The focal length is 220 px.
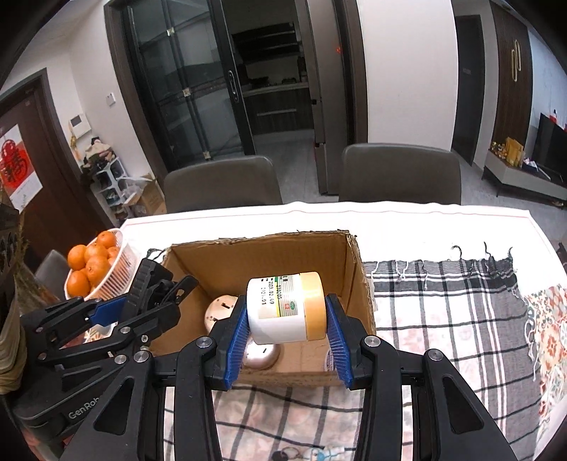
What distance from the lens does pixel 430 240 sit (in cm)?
39.0

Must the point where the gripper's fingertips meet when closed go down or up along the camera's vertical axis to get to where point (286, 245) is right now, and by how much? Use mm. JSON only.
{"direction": "up", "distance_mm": 35}

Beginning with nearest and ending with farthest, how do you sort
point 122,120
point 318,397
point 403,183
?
point 318,397
point 403,183
point 122,120

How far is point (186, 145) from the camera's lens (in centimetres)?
139.0

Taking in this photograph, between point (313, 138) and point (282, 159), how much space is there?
71.0 cm

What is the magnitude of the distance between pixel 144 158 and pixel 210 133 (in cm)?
59.2

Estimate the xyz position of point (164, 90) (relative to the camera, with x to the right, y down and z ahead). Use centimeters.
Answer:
(-84.0, -105.9, 104.7)

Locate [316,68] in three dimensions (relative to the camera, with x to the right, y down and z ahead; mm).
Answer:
(189, -1095, 1033)

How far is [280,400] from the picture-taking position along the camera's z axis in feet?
0.798

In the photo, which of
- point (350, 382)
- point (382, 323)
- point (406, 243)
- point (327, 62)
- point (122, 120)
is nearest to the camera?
point (350, 382)

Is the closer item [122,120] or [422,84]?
[422,84]

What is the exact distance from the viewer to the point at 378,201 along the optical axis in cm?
53.6

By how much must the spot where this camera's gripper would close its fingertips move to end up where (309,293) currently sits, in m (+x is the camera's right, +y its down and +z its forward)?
(0.010, -0.013, -0.025)

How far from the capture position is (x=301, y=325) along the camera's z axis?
0.334 ft

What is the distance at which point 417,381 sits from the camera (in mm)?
60

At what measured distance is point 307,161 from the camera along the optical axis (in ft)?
7.346

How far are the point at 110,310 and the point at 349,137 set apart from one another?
4.996 feet

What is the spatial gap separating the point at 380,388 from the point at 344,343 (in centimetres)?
2.6

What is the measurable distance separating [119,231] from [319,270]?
0.542m

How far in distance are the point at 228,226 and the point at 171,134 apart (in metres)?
1.329

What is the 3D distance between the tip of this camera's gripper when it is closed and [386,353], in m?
0.072

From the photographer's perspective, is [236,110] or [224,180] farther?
[236,110]

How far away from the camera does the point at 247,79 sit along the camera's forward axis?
101.57 inches

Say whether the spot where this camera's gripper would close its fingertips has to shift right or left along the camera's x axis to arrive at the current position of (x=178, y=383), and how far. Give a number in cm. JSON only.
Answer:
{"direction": "left", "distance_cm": 3.6}

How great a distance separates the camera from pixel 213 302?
0.310 meters

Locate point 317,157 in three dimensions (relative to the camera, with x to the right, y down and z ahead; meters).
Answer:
(0.231, -0.648, 1.530)

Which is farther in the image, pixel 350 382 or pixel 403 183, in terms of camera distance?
pixel 403 183
